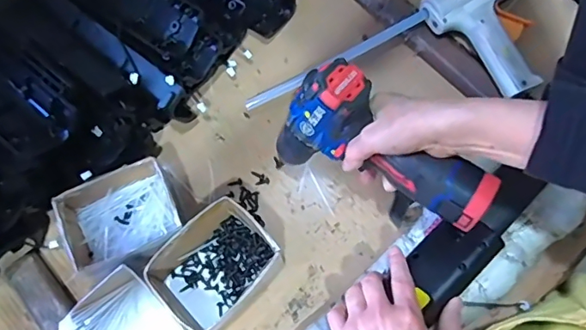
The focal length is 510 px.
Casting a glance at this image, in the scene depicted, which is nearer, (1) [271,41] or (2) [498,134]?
(2) [498,134]

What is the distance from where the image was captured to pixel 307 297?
1.858ft

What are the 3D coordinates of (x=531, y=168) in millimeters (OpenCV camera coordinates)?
(190, 2, 405)

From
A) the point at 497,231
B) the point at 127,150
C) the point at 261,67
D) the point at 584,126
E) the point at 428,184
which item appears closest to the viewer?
the point at 584,126

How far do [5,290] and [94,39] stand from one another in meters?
0.310

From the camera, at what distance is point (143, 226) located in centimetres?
55.1

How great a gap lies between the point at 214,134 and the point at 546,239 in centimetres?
39.6

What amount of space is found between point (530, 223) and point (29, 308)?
554 mm

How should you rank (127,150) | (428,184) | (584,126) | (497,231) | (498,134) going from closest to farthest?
(584,126)
(498,134)
(428,184)
(497,231)
(127,150)

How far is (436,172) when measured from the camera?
44.9cm

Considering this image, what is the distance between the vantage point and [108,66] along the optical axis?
57.9cm

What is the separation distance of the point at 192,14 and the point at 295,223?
27.6 cm

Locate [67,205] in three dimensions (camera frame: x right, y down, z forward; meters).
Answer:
(-0.247, 0.045, 0.556)

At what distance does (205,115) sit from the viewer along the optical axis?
64.6 centimetres

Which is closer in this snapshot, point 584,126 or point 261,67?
point 584,126

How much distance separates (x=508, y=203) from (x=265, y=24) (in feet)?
1.248

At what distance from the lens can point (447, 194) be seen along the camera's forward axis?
445mm

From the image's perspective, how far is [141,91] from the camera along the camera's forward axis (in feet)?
1.867

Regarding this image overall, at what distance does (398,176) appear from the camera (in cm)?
46.4

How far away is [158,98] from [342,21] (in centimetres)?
27.5

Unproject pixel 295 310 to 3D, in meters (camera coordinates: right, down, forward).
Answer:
(0.002, 0.162, 0.563)

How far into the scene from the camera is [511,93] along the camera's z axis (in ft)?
1.970

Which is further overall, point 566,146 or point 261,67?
point 261,67
